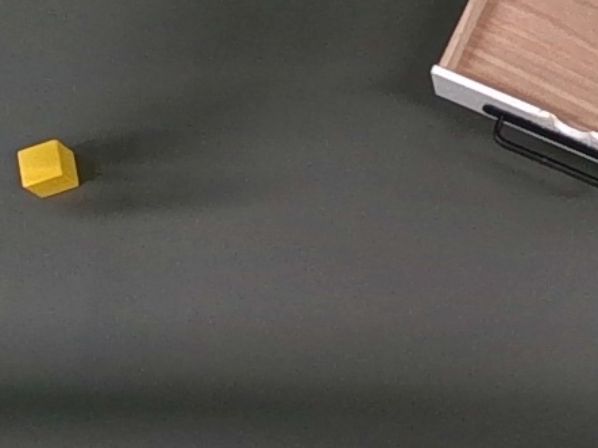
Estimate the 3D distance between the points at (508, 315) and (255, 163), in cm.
36.1
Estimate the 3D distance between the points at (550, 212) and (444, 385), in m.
0.238
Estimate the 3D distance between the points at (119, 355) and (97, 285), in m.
0.088
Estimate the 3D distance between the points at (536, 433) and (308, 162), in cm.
41.6
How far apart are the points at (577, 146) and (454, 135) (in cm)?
21.4
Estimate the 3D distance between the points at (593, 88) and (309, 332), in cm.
43.2
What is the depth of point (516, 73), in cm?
100.1
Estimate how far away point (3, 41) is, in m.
1.173
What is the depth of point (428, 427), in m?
0.984
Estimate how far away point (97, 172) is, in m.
1.102
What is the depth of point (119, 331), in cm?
103.1
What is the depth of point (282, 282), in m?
1.047
